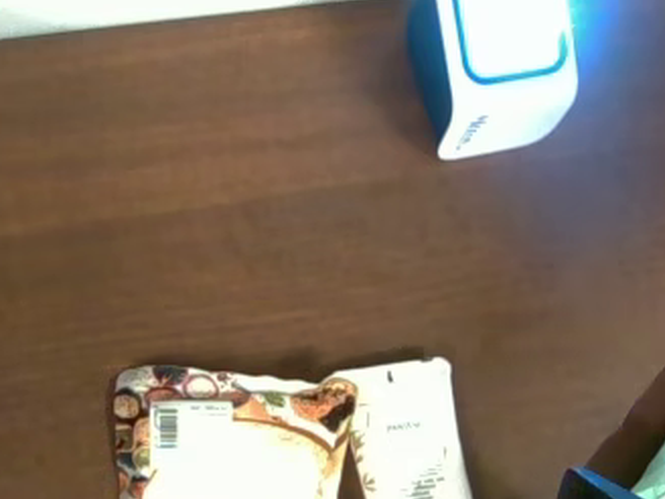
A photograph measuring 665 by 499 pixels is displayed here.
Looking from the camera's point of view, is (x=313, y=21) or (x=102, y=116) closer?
(x=102, y=116)

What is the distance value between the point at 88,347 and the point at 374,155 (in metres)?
0.24

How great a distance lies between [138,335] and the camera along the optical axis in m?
0.41

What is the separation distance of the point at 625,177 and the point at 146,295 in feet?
1.18

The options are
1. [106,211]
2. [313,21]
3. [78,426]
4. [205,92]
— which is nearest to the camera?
[78,426]

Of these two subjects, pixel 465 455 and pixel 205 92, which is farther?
pixel 205 92

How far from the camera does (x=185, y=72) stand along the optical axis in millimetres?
476

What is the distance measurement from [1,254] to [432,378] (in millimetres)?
292

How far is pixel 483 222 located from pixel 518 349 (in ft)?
0.30

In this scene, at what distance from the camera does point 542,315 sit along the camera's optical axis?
475 millimetres

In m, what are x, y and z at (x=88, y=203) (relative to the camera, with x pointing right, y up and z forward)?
(-0.167, 0.032, 0.432)

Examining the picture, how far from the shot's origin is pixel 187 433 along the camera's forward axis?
0.38 meters

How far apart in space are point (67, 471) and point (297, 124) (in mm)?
282

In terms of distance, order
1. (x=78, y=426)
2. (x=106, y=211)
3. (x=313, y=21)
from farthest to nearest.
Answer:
(x=313, y=21) → (x=106, y=211) → (x=78, y=426)

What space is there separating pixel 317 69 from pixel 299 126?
1.95 inches

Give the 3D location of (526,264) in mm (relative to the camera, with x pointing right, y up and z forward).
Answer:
(132, -11, 485)

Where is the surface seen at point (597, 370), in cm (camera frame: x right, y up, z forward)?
(17.6, -8.2, 47.1)

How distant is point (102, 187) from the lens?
0.44 meters

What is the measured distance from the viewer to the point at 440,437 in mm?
411

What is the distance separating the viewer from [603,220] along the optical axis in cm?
50.8

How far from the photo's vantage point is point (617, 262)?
1.640ft

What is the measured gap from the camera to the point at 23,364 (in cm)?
39.2

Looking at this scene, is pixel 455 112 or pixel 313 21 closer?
pixel 455 112
